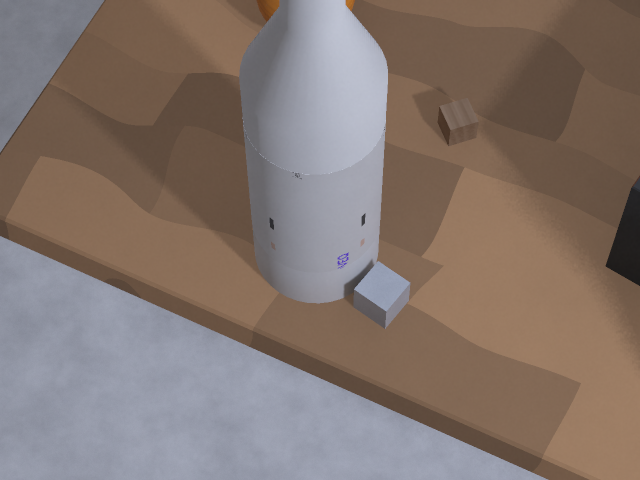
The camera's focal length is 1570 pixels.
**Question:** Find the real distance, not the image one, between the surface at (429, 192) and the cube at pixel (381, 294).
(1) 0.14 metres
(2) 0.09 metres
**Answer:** 2

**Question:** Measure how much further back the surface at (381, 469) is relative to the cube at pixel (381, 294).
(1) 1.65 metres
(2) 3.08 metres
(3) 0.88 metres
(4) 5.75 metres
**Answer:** 3

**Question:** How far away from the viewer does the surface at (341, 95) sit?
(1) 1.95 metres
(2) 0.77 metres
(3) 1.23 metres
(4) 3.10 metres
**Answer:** 2

